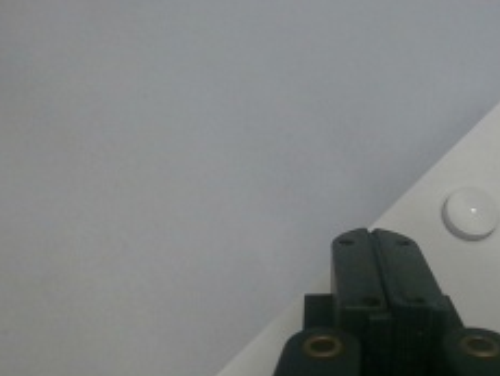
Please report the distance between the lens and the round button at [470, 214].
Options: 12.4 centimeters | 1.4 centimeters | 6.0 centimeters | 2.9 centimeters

12.4 centimeters

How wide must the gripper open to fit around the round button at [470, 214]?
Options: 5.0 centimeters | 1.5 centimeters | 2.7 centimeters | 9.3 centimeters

1.5 centimeters

